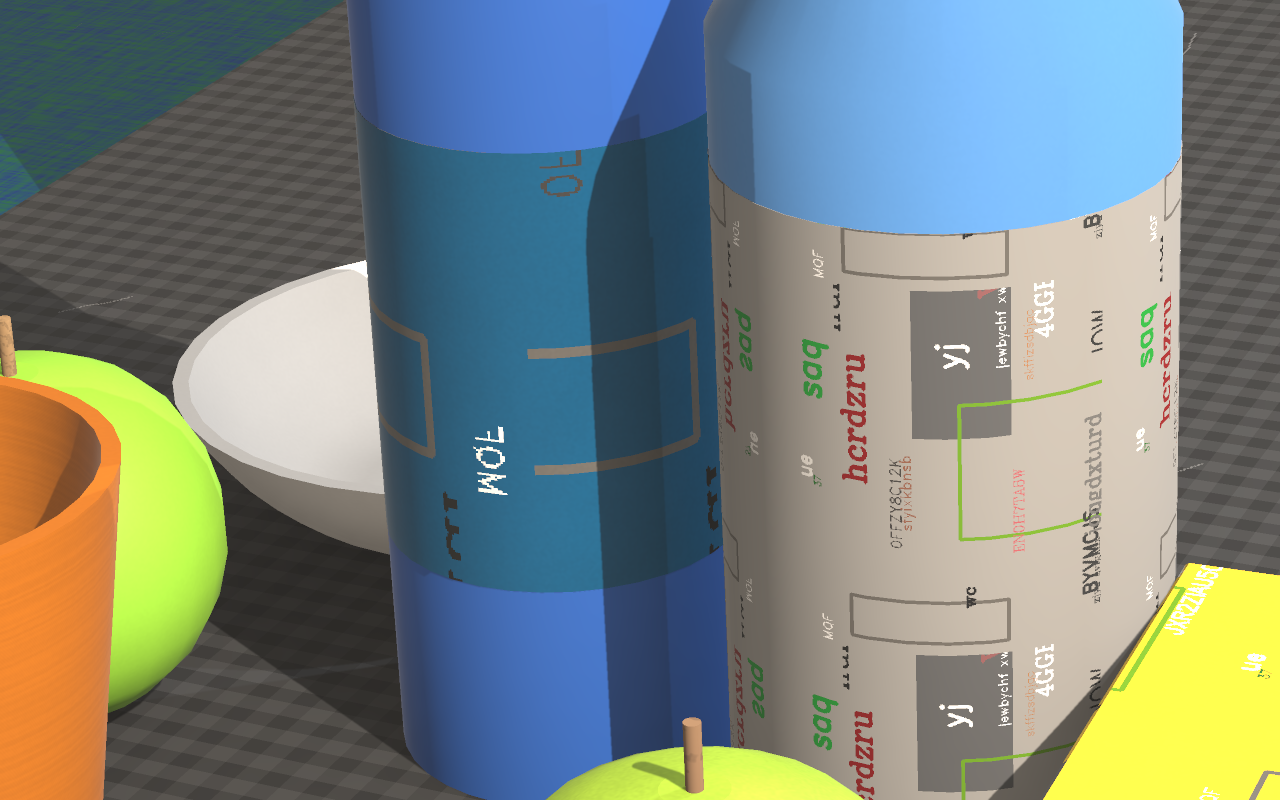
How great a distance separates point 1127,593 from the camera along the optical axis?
23.09 inches

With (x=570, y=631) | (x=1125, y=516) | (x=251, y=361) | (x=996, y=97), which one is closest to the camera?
(x=996, y=97)

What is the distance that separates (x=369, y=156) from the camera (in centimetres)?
61.9

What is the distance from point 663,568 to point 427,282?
0.201ft

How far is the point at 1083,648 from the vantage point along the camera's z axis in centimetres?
58.4

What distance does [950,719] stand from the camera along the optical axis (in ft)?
1.915

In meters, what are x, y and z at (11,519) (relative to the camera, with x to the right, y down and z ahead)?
(-0.100, 0.019, 0.627)

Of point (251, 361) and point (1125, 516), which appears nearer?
point (1125, 516)

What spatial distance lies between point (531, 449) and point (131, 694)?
0.094 m

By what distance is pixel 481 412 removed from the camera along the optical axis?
2.037ft

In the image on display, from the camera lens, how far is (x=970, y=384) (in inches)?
22.09

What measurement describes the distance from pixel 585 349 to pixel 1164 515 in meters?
0.093

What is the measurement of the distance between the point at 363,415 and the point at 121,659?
0.130m

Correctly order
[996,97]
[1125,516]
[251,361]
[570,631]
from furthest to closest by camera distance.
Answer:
[251,361] > [570,631] > [1125,516] > [996,97]

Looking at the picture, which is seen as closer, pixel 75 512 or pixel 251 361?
pixel 75 512

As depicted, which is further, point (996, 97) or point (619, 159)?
point (619, 159)

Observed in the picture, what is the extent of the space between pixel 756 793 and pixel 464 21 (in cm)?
13.5

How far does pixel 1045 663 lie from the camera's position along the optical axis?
0.582m

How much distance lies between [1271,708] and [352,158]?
16.07 inches

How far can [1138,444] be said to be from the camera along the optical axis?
1.898 feet

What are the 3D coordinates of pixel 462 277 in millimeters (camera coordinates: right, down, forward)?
(-28, -19, 612)

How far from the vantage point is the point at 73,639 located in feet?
1.922

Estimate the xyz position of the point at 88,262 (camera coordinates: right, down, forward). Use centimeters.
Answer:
(-12.2, -3.0, 87.4)
